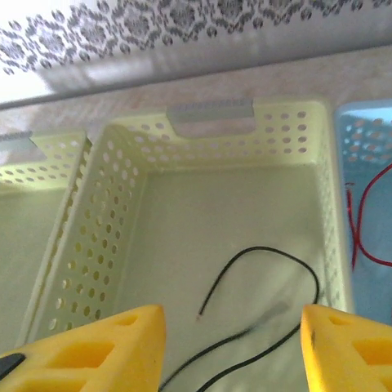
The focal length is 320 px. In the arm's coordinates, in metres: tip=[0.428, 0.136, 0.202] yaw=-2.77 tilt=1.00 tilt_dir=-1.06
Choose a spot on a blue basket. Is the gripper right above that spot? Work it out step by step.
Blue basket: at (378, 114)
Going straight down, the gripper lands at: (282, 361)
Offset right in the image ≈ 0.096 m
Offset up in the image ≈ 0.172 m
Image right, in the arm's axes = (cos(yaw), sin(yaw)) = (cos(-2.77), sin(-2.77)) = (-0.932, -0.363)
Image up, in the arm's axes = (-sin(yaw), cos(yaw)) = (0.363, -0.932)
Move = offset right × image right + offset up × image up = 0.096 × (-0.932, -0.363) + 0.172 × (0.363, -0.932) = (-0.027, -0.195) m
Target = tip + move = (0.428, 0.136) + (-0.027, -0.195) = (0.401, -0.059) m
Length of the move = √((-0.027)² + (-0.195)²) = 0.197 m
Lined up (within 0.02 m)? 0.197 ≥ 0.02, so no
